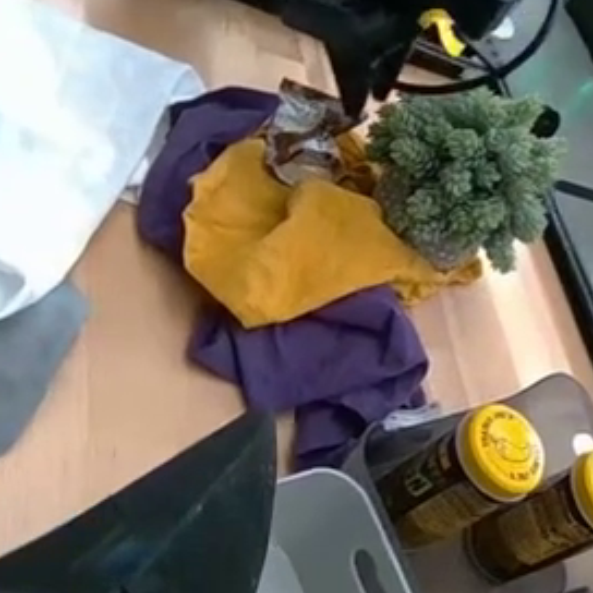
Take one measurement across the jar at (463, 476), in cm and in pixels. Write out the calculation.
Actual span ≈ 4.8 cm
Edges: (442, 437), (484, 516)
Span in the image = √((484 − 442)² + (516 − 437)²) = 89 px
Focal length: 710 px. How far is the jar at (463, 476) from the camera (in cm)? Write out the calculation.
Distance from the camera = focal length × actual span ÷ span in the image = 710 × 4.8 ÷ 89 = 38.3 cm
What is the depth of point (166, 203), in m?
0.45
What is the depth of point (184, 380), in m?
0.42
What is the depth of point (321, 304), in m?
0.46
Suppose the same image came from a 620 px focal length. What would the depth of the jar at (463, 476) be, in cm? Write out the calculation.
Distance from the camera = focal length × actual span ÷ span in the image = 620 × 4.8 ÷ 89 = 33.4 cm
